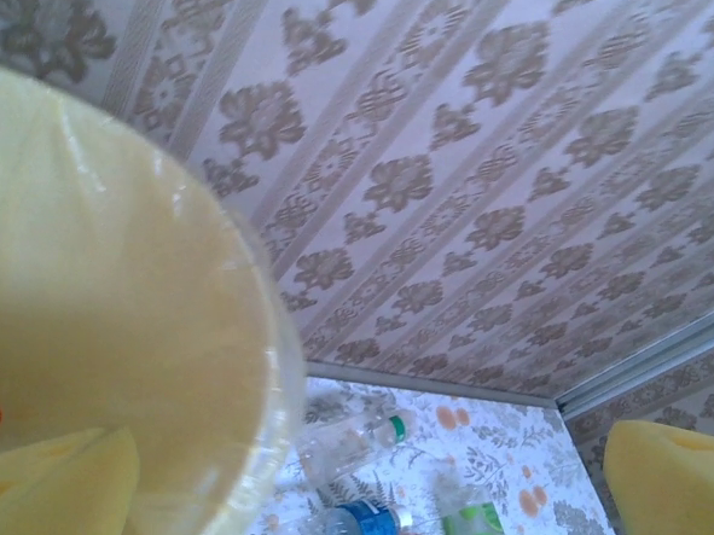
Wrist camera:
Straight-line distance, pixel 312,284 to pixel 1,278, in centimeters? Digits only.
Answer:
28.9
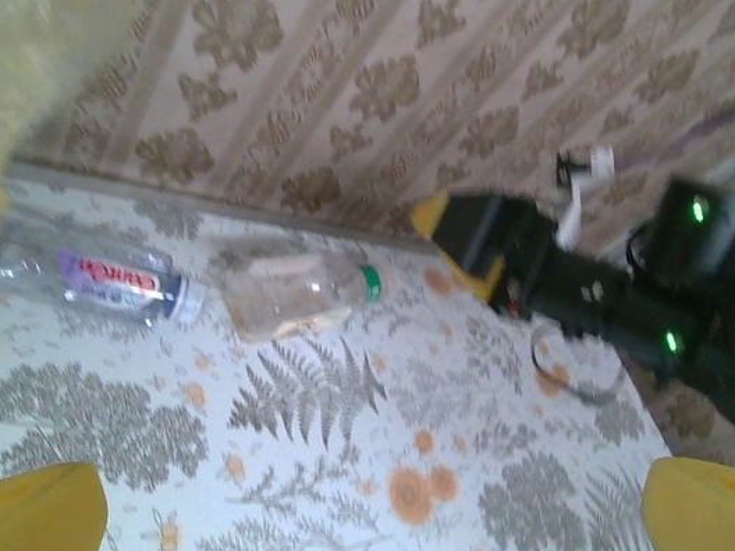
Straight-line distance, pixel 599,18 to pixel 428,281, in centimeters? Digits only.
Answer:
30.9
